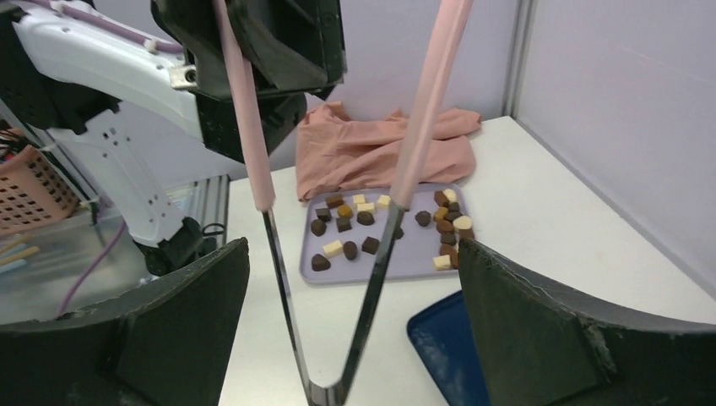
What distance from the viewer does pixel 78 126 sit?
1.256ft

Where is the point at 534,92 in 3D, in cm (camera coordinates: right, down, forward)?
(40.4, -25.2, 82.0)

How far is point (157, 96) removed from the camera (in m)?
0.298

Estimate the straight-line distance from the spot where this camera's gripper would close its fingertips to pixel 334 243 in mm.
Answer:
504

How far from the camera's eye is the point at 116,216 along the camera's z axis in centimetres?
81.3

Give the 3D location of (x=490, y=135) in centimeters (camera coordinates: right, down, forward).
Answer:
(31.3, -16.0, 85.2)

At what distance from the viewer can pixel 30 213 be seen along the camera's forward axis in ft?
2.574

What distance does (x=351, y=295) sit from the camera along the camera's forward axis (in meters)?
0.583

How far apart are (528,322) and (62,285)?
852mm

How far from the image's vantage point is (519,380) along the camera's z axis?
0.093m

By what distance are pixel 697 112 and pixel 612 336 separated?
62.3 centimetres

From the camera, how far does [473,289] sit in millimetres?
129

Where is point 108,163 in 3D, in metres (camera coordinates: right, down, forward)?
(-0.295, -0.048, 0.431)

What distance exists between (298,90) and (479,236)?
0.537 meters

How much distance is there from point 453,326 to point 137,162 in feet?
1.570

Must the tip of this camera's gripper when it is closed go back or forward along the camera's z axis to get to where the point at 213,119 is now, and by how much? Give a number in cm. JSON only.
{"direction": "forward", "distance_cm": 13.0}

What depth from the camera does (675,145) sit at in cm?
53.3

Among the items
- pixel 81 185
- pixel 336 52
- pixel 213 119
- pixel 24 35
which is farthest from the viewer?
pixel 81 185

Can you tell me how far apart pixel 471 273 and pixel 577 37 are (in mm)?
720

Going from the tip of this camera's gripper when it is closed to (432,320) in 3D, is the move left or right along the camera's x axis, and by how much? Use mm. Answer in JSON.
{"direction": "right", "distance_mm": 113}

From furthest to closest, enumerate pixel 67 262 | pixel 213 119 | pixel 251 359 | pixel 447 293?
pixel 67 262, pixel 447 293, pixel 251 359, pixel 213 119

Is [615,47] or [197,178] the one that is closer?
[615,47]

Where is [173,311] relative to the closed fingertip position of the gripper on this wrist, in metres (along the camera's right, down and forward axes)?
(-0.042, 0.009, -0.062)

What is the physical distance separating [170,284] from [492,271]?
0.301 feet

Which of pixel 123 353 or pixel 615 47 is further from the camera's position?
pixel 615 47

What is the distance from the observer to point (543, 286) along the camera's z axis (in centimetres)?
9.4

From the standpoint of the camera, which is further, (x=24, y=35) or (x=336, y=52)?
(x=24, y=35)
